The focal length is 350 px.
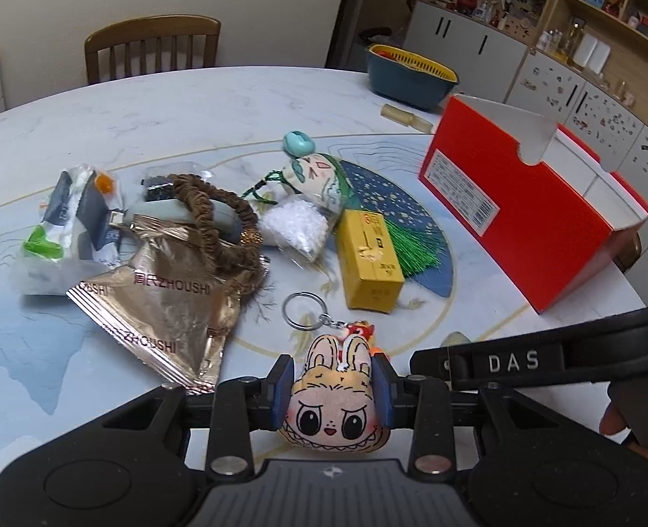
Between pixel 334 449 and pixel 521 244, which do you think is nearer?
pixel 334 449

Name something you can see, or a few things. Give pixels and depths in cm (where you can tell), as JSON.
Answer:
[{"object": "wooden chair", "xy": [154, 27], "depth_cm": 82.4}, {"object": "beige plush doll", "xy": [333, 411], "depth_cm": 12.0}, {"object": "foil packet", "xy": [168, 309], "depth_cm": 17.2}, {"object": "brown bead bracelet", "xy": [215, 221]}, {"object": "blue basket", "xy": [410, 79], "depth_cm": 51.8}]

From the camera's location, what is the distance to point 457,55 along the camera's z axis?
1969 millimetres

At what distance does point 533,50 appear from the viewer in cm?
150.9

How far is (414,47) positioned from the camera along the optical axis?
2.243 meters

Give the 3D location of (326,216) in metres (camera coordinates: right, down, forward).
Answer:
(0.002, -0.037, 0.268)

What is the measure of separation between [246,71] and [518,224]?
0.508 metres

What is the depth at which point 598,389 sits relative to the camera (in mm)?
231

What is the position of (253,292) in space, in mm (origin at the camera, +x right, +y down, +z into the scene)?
(-48, 19, 231)

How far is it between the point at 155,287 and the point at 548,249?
11.71 inches

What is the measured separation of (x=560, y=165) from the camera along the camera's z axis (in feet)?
1.473

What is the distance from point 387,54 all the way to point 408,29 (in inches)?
86.84

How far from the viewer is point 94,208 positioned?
210 mm

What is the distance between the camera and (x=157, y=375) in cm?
17.6

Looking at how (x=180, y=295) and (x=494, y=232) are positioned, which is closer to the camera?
(x=180, y=295)

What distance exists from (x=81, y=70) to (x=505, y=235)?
1.280 meters

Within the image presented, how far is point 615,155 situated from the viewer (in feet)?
4.302

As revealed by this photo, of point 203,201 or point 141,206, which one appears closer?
point 203,201
